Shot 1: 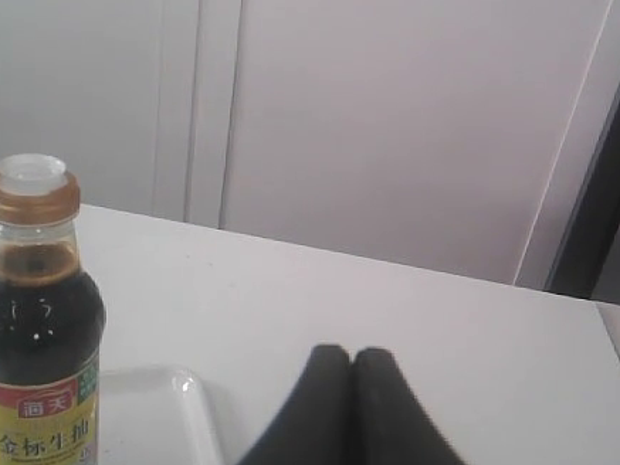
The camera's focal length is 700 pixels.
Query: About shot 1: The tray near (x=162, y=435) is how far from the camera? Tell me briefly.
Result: 51.8 cm.
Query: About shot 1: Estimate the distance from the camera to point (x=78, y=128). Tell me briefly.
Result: About 109.6 cm.
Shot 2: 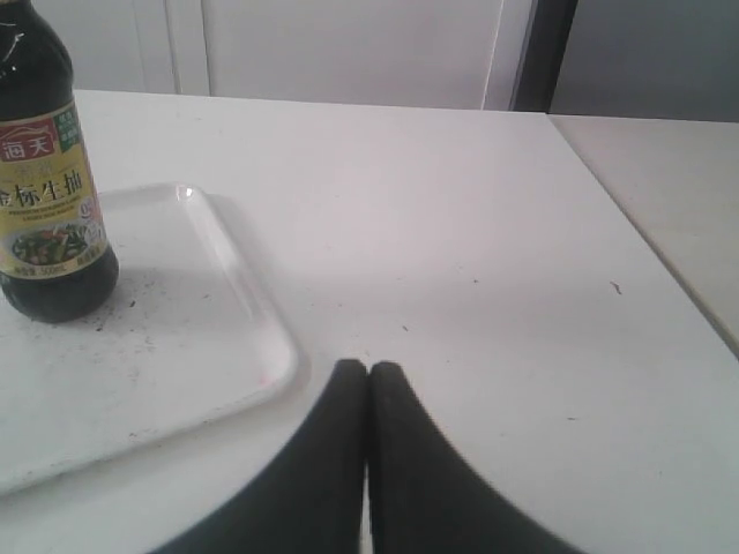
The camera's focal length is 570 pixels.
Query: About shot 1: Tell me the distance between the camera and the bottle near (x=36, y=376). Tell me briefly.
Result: I'd estimate 36.4 cm.
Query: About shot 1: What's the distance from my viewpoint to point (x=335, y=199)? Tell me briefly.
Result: That's 103.7 cm.
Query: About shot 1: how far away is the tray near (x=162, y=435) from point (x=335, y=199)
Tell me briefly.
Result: It's about 57.3 cm.
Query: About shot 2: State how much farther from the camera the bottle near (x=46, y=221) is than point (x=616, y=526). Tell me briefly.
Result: The bottle near (x=46, y=221) is farther by 5.1 cm.
